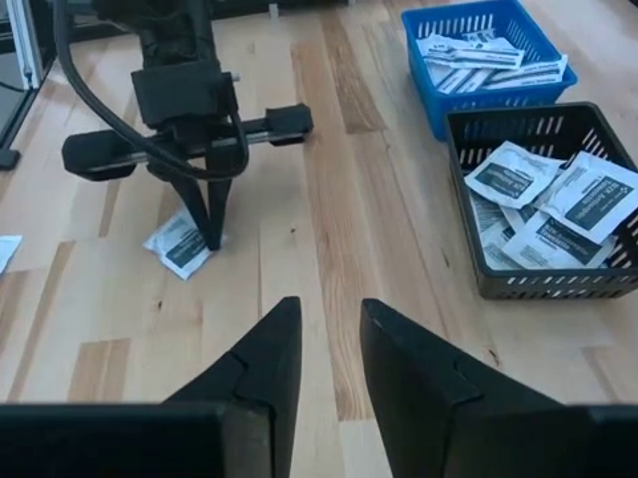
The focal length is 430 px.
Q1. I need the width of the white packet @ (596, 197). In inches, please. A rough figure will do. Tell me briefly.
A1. The width across the white packet @ (596, 197) works out to 2 inches.

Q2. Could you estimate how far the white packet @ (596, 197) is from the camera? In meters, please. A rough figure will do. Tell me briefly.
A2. The camera is separated from the white packet @ (596, 197) by 0.28 meters.

